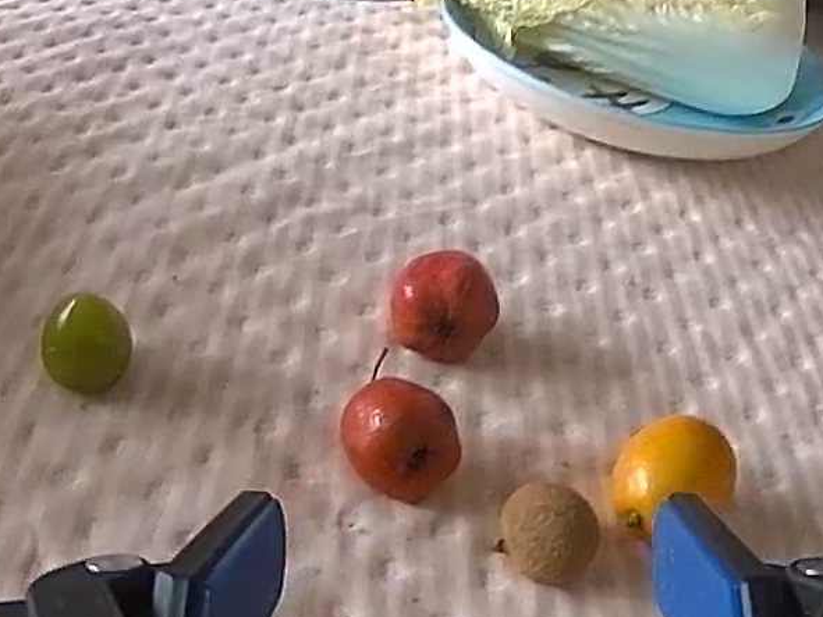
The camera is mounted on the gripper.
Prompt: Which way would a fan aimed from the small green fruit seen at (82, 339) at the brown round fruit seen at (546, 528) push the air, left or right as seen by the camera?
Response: Right.

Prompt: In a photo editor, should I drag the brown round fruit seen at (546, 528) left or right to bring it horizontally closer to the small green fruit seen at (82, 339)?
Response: Left.

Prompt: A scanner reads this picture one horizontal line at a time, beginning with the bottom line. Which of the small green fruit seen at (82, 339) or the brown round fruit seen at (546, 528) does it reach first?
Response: The brown round fruit.

